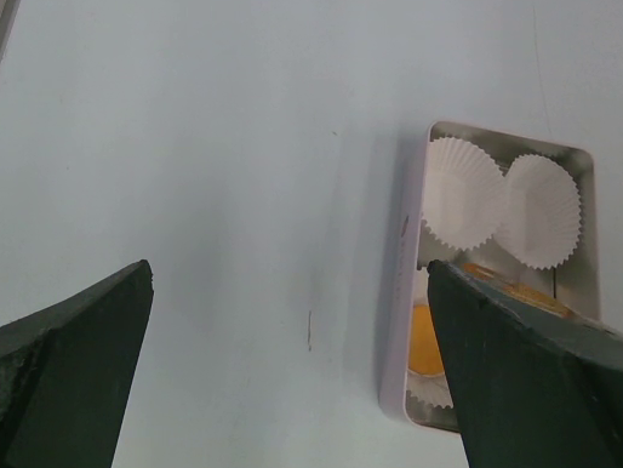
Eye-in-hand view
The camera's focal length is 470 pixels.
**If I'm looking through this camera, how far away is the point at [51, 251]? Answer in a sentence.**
The depth of the point at [51, 251] is 305 mm.

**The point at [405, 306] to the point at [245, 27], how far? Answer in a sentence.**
The point at [405, 306] and the point at [245, 27] sit about 251 mm from each other.

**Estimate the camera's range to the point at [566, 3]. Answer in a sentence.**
Along the camera's viewing axis, the point at [566, 3] is 416 mm out.

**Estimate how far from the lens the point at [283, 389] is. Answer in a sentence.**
The depth of the point at [283, 389] is 297 mm.

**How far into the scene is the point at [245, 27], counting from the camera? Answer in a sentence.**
In camera coordinates, the point at [245, 27] has a depth of 372 mm.

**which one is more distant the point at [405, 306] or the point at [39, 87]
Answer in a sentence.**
Of the point at [405, 306] and the point at [39, 87], the one with the larger depth is the point at [39, 87].

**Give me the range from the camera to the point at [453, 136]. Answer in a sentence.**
Looking through the camera, the point at [453, 136] is about 323 mm away.

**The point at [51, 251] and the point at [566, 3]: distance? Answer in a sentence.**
The actual distance between the point at [51, 251] and the point at [566, 3] is close to 465 mm.

